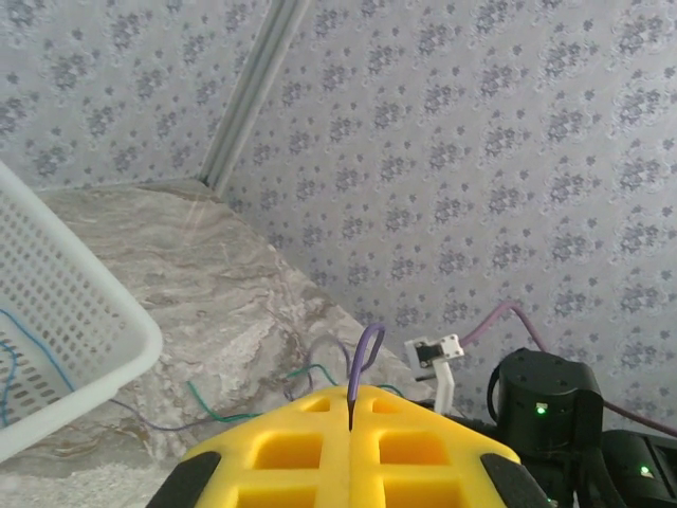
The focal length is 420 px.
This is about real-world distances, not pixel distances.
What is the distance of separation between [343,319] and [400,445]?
2.039ft

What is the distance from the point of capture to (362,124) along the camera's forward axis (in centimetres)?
70.0

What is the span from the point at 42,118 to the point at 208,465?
0.610 metres

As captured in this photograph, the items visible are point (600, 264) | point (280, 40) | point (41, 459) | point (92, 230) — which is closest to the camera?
point (41, 459)

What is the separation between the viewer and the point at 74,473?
330 mm

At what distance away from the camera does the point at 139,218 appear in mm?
616

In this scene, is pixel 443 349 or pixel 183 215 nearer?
pixel 443 349

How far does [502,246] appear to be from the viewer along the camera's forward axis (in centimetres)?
64.5

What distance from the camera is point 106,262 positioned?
51.6 centimetres

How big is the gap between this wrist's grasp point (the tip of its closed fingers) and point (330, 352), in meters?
0.524

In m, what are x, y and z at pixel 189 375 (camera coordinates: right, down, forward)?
(-0.169, 0.133, 0.455)

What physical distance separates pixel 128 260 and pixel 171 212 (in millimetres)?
154

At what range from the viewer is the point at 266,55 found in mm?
726

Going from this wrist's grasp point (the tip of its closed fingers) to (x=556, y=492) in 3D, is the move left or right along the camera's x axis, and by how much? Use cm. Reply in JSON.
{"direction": "right", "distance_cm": 16.1}

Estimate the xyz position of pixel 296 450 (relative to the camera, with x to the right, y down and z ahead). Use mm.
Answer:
(-8, 34, 72)

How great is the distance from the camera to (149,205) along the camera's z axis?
651mm

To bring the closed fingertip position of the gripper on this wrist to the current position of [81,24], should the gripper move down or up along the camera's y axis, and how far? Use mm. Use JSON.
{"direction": "up", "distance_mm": 303}

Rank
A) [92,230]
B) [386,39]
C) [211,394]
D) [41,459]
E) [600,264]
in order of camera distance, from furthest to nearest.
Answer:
[386,39]
[600,264]
[92,230]
[211,394]
[41,459]

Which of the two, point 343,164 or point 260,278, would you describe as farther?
point 343,164

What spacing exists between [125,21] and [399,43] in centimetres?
38.5

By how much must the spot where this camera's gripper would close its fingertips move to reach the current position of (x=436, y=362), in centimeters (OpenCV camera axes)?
(8.3, 6.3, 28.5)

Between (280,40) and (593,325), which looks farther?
(280,40)

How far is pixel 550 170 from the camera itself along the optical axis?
1.949 ft

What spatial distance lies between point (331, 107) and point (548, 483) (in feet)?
2.019

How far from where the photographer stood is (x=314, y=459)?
70 millimetres

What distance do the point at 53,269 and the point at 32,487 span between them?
177mm

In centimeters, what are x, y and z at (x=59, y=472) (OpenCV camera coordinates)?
(-22.5, 17.3, 32.6)
